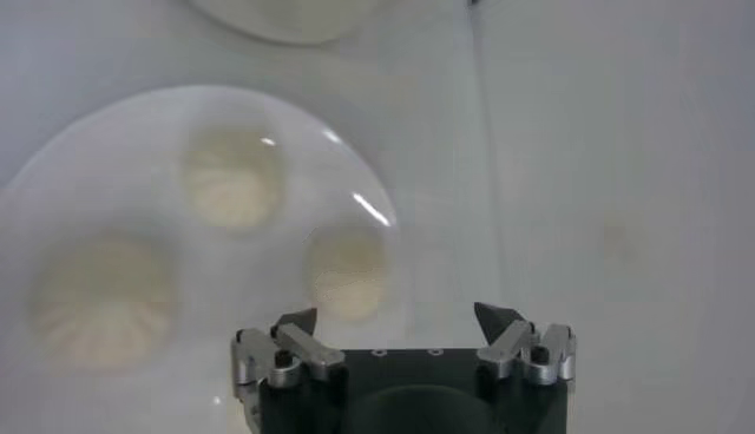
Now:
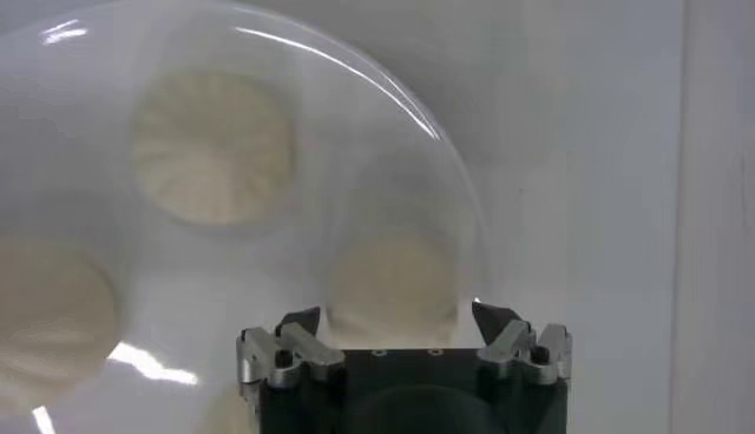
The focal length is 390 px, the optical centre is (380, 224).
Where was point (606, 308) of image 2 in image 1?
[473, 276]
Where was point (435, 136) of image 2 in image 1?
[368, 170]
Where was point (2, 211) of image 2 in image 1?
[95, 223]
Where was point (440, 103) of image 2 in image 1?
[365, 151]
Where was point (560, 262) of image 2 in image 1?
[444, 248]
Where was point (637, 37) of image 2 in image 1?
[468, 113]
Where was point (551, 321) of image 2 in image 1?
[443, 286]
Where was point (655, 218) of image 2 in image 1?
[492, 219]
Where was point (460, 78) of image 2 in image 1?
[375, 136]
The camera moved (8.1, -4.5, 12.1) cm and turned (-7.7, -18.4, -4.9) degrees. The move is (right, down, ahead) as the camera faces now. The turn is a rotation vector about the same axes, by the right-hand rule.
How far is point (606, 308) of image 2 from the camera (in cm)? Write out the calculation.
Match in image 1: (473, 276)
Lens distortion: small
With the camera's turn undone = (473, 276) rotated by (7.7, 18.4, 4.9) degrees = (616, 241)
Disparity in y = 241 - 308 = -67 px
Pixels from centre = 241 - 224 = 17 px
Depth = (focal length · move down - pixels from centre · move ahead) / disparity = (390 · (-4.5) - 17 · 12.1) / (-67) = (-1755 - 205.7) / (-67) = -1960.7 / (-67) = 29.3 cm
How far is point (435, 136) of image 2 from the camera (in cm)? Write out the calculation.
Match in image 1: (368, 170)
Lens distortion: small
With the camera's turn undone = (368, 170) rotated by (7.7, 18.4, 4.9) degrees = (506, 116)
Disparity in x = 506 - 435 = 71 px
Pixels from centre = 506 - 380 = 126 px
Depth = (focal length · move right - pixels from centre · move ahead) / disparity = (390 · 8.1 - 126 · 12.1) / 71 = (3159 - 1524.6) / 71 = 1634.4 / 71 = 23.0 cm
